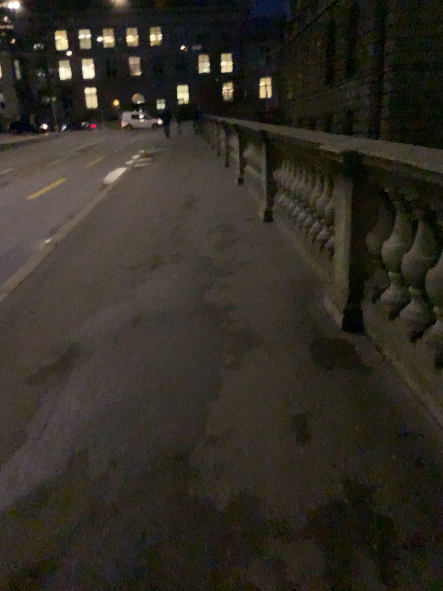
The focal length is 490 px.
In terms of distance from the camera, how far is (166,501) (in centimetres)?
179

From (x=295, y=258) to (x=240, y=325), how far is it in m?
1.46

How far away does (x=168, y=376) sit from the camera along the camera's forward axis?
2639 mm

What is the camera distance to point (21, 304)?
154 inches

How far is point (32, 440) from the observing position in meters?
2.20

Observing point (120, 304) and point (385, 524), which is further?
point (120, 304)

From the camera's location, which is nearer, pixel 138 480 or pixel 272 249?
pixel 138 480

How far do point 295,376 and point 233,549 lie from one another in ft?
3.61

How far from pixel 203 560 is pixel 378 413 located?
1022 millimetres

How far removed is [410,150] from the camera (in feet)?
7.34

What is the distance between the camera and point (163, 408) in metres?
2.35

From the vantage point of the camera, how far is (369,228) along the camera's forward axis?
9.30 ft

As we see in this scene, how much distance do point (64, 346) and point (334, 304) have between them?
174 cm

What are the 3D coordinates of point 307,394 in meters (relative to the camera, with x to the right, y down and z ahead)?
(0.42, 0.51, 2.38)

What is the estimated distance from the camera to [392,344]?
2459 millimetres

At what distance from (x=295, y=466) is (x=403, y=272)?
1125 mm

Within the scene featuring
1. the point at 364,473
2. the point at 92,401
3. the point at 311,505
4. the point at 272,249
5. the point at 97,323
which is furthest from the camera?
the point at 272,249

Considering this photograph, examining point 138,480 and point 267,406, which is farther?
point 267,406

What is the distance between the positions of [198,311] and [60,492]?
1.76 metres

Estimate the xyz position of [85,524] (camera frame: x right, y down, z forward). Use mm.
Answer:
(-467, 811, 1708)

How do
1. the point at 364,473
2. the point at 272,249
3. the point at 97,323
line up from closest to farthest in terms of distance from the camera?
the point at 364,473 → the point at 97,323 → the point at 272,249

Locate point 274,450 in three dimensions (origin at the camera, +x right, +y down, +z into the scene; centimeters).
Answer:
(22, 65, 201)

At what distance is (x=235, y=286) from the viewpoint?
3.88 metres
